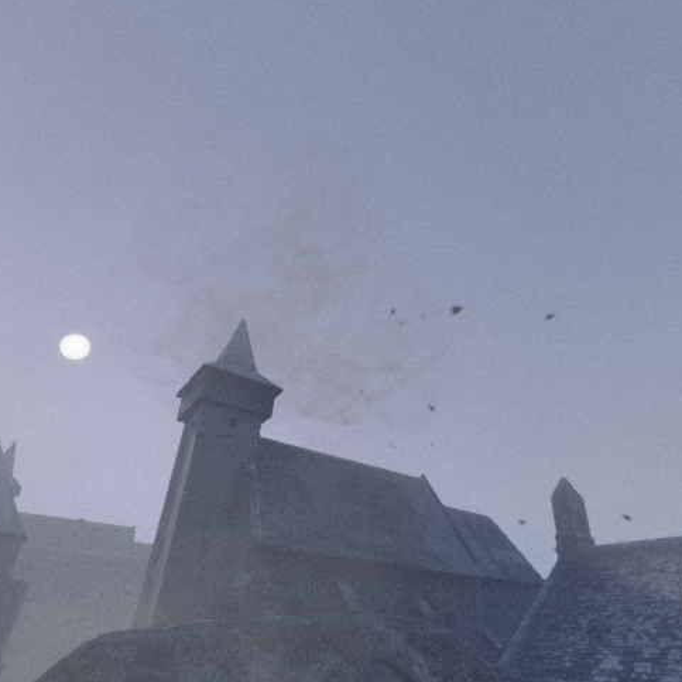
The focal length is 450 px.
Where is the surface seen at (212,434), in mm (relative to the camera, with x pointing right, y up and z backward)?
(-6078, -4714, -21693)

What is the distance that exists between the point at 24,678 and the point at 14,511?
1505 cm

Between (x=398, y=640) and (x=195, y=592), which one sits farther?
(x=195, y=592)

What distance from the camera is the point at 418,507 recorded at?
26.3 m

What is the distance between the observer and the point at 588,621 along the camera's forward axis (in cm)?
1928

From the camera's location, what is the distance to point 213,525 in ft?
64.7

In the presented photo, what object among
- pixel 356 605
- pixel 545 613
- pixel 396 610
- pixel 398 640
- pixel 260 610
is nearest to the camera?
pixel 398 640

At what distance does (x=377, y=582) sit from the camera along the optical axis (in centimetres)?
1998

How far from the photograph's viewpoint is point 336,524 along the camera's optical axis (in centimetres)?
2119

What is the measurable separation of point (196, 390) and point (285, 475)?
6.22 m

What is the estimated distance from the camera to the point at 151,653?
1159 centimetres

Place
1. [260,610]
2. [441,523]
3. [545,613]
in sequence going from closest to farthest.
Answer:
[260,610]
[545,613]
[441,523]

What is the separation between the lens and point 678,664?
15.0 meters

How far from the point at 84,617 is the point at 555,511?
33.7 meters

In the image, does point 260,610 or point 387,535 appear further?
point 387,535

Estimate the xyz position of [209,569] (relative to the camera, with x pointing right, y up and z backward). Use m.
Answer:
(-5.50, -9.88, -18.78)

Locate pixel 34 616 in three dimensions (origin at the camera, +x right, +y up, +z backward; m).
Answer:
(-21.08, -19.39, -31.09)

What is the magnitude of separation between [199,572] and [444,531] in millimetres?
13736

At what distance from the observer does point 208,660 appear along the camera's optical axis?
1204cm

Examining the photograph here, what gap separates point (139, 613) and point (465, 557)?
643 inches

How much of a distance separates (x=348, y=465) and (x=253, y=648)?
47.2 ft

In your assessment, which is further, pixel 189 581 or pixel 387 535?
pixel 387 535

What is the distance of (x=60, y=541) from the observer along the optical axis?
46722mm
